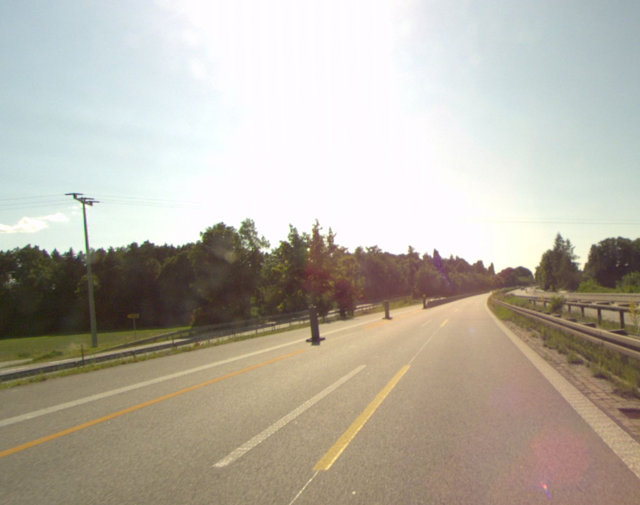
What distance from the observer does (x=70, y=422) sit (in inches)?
298

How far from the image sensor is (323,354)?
13.6 m

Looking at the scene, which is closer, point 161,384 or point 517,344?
point 161,384

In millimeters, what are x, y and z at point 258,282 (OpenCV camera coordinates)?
(-7311, 4237, 67558)

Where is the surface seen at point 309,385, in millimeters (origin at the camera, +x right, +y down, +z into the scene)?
(-131, 2486, 8876)

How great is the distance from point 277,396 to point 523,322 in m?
14.9

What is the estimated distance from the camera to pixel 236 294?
214 feet

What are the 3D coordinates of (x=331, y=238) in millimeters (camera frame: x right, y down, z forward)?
(1339, -1128, 40243)

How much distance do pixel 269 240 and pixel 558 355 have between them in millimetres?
67427

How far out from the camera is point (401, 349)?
13.7 m

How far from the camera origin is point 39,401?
9.54 meters

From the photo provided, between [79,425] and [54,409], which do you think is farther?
[54,409]

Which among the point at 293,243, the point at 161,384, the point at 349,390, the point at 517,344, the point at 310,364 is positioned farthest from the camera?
the point at 293,243

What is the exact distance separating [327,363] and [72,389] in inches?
194

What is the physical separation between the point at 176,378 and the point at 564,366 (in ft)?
27.6

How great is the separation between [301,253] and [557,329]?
1057 inches

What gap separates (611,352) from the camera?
22.2ft

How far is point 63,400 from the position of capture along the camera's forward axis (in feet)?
30.9

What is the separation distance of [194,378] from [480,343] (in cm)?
824

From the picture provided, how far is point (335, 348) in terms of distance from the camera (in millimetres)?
14870

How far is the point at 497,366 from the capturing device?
957 centimetres

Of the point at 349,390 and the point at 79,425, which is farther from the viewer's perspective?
the point at 349,390

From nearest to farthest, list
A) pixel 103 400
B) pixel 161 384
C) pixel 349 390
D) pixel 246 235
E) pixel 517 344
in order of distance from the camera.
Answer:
1. pixel 349 390
2. pixel 103 400
3. pixel 161 384
4. pixel 517 344
5. pixel 246 235
